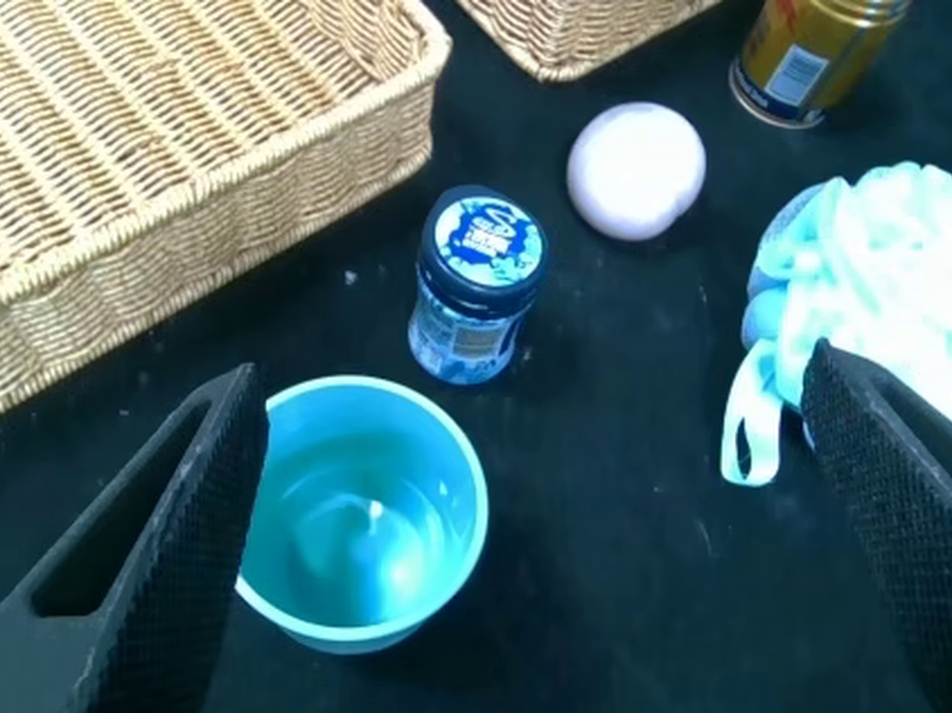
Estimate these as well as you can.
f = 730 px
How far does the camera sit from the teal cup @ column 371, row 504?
11.6 inches.
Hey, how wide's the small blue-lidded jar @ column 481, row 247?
1.8 inches.
